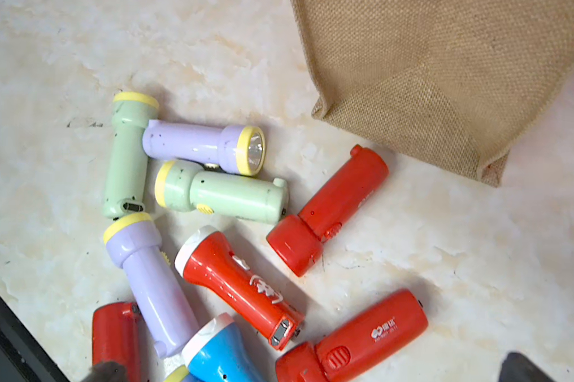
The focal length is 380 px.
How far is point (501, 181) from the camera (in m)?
0.349
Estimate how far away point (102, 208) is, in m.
0.404
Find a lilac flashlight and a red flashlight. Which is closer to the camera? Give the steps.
Lilac flashlight: pixel (230, 148), depth ≈ 35.3 cm
Red flashlight: pixel (317, 369), depth ≈ 28.6 cm
Depths: 28.6 < 35.3
Closer to the camera: red flashlight
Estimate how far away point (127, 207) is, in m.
0.368
